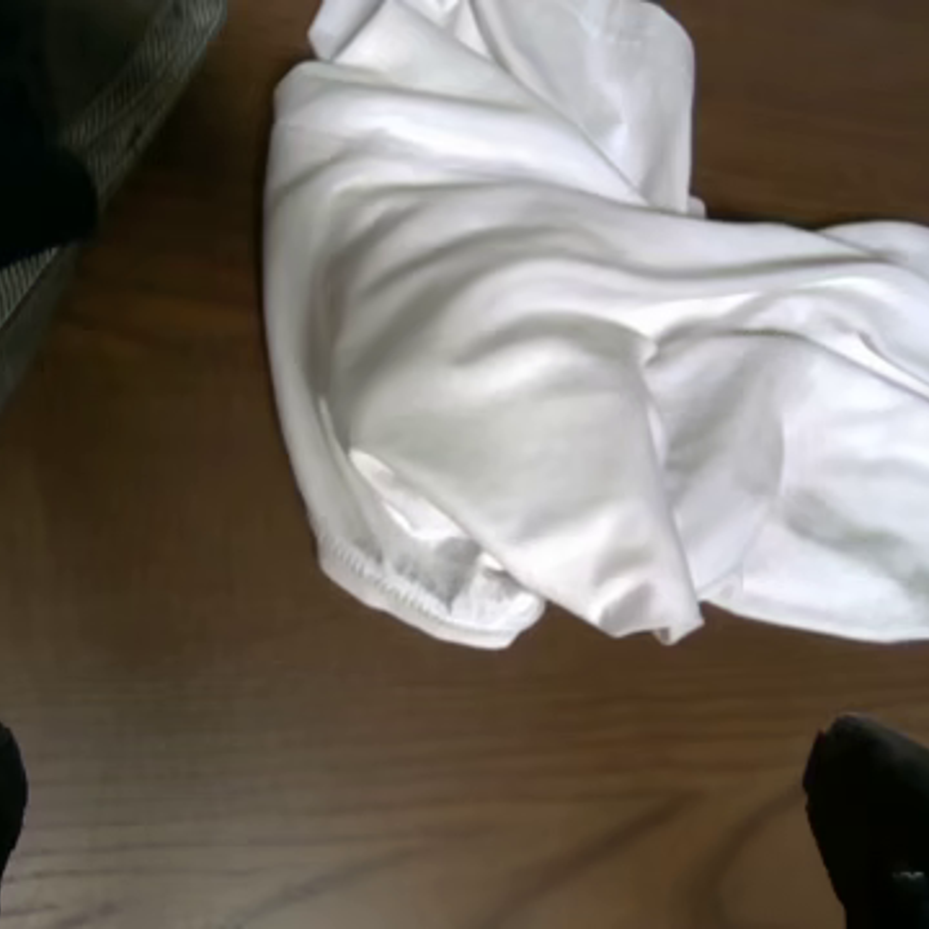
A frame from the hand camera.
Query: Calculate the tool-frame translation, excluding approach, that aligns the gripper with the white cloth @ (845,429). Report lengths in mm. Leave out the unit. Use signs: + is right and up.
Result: (187, -75)
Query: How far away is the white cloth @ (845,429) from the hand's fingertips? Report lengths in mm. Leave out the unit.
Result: 335
